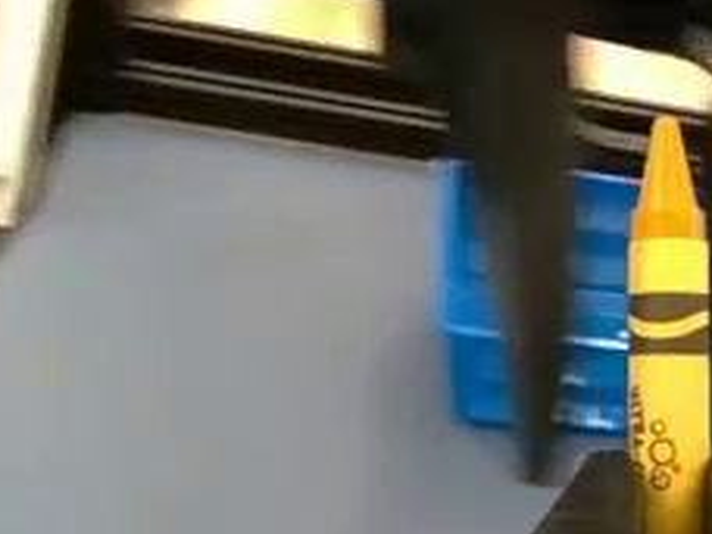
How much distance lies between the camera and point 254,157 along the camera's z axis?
1.761 ft

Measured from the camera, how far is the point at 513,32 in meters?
0.13

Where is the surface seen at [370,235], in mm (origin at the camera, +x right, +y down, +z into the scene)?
(8, -14, 489)

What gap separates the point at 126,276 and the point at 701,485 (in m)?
0.38

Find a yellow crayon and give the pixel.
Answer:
(666, 416)

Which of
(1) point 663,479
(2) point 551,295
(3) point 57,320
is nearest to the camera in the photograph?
(1) point 663,479

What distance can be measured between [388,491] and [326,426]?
39 millimetres

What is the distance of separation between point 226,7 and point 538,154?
50.9cm

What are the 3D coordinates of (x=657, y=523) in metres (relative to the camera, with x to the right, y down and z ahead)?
(0.030, 0.026, 0.099)

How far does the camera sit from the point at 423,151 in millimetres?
547

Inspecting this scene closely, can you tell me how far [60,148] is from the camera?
1.737ft

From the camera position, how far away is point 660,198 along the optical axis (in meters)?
0.10

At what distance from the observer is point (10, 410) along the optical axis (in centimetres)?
38.9

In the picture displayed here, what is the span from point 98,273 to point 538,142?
1.140 feet

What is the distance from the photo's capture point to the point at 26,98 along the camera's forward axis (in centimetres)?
48.0

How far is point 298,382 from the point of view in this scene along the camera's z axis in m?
0.41

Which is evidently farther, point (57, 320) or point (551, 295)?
point (57, 320)

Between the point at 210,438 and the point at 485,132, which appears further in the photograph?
the point at 210,438
